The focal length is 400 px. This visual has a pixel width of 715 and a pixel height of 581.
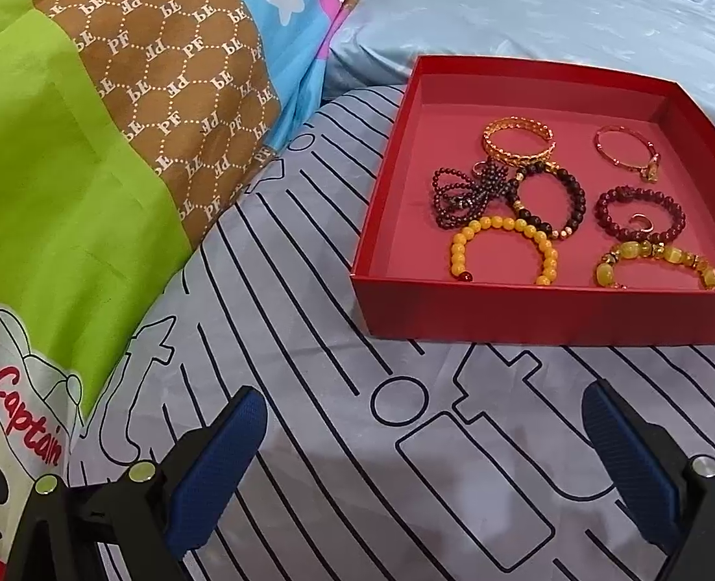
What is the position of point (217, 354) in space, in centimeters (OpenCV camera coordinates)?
(-7.8, 3.5, 20.9)

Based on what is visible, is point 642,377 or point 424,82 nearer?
point 642,377

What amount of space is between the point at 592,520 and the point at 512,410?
0.064 meters

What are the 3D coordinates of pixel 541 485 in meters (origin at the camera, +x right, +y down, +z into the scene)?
(0.074, 0.084, 0.141)

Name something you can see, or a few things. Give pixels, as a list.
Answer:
- monkey-print quilt (64, 108)

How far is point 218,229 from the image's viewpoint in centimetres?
27.2

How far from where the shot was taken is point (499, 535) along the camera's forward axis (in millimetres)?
133

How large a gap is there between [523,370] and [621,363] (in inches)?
2.01

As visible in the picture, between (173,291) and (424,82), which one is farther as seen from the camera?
(424,82)

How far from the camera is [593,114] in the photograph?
0.285 metres

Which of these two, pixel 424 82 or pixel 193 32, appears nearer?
pixel 193 32

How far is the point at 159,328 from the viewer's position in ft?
0.745

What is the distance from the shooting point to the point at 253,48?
0.898ft

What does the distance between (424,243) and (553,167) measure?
4.50 inches

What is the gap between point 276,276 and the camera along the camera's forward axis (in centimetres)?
23.5

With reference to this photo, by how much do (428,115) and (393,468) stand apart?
276mm

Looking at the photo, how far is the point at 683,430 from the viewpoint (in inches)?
5.23

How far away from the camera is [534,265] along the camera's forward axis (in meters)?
0.205
